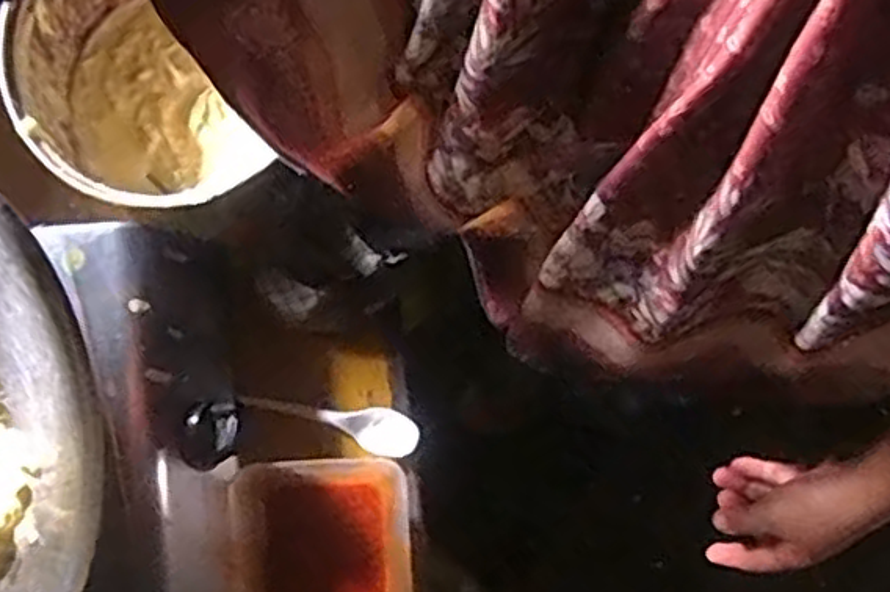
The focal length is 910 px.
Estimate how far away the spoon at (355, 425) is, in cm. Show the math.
Edges: (239, 397), (411, 454)
True size across the view ≈ 13.4 cm
Apparent size = √((411 − 239)² + (454 − 397)²) = 181 px
Depth = focal length × true size ÷ apparent size = 910 × 13.4 ÷ 181 = 67.4 cm
